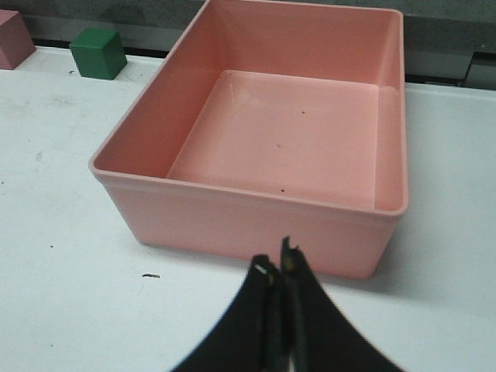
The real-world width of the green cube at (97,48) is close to 6.4 centimetres.
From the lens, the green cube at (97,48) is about 55.4 centimetres away.
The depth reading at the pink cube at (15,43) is 60.3 centimetres.
